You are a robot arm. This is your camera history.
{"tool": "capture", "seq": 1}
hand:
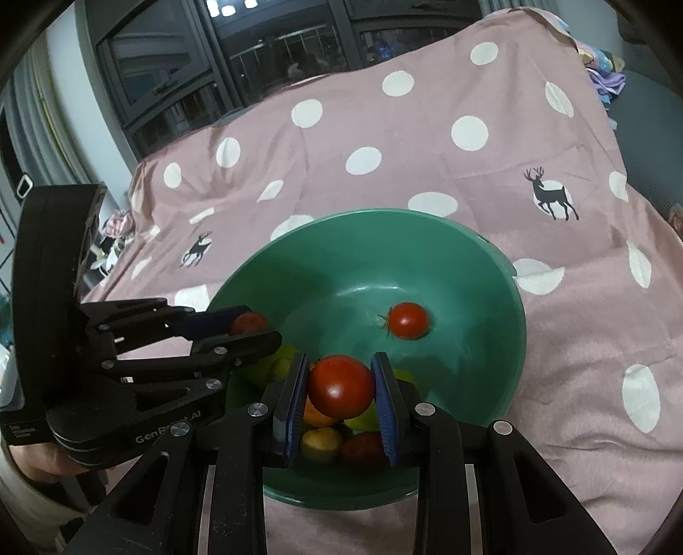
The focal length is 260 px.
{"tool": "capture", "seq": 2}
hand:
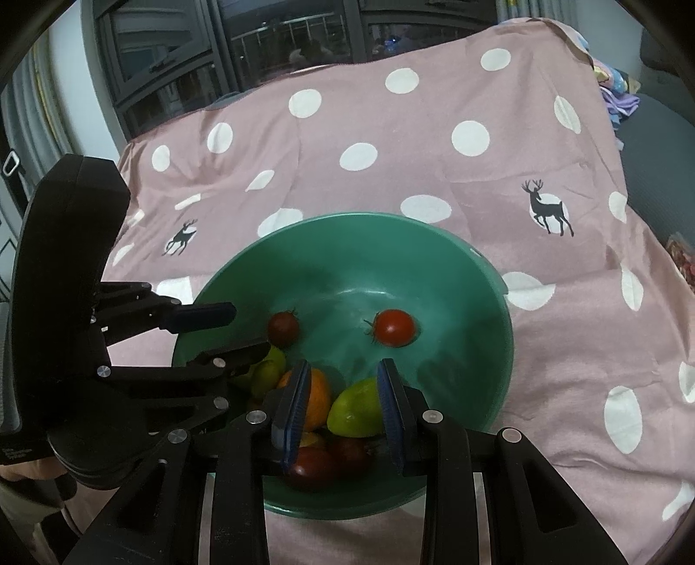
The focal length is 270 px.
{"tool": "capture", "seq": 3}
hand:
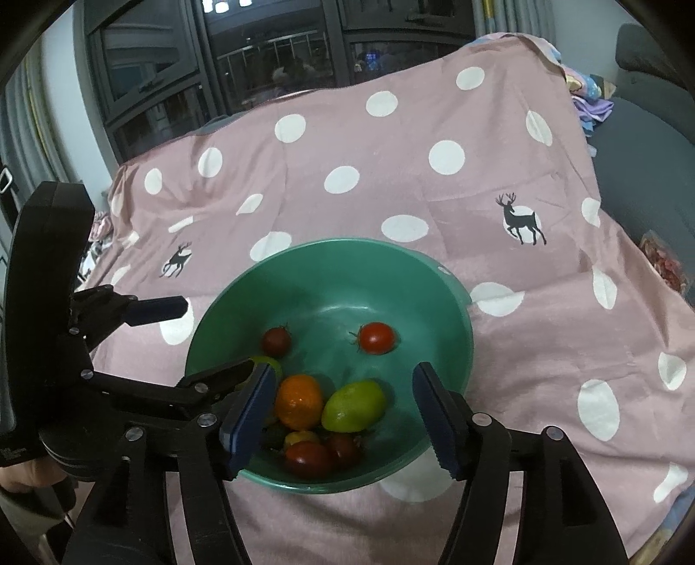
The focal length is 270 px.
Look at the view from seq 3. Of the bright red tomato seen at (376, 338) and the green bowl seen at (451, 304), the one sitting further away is the bright red tomato.
